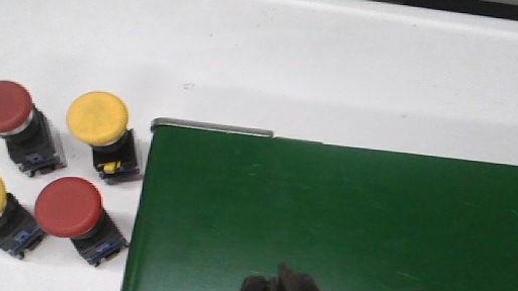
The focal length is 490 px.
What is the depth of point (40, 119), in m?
0.348
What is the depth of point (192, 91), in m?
0.410
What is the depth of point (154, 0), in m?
0.442
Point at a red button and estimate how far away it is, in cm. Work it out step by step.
Position in the image: (68, 204)
Edges: (35, 207), (101, 207)
Size in the image = 101 − 35 = 66 px
True size ≈ 3.7 cm
Distance = focal length × true size / size in the image = 490 × 3.7 / 66 = 27.5 cm
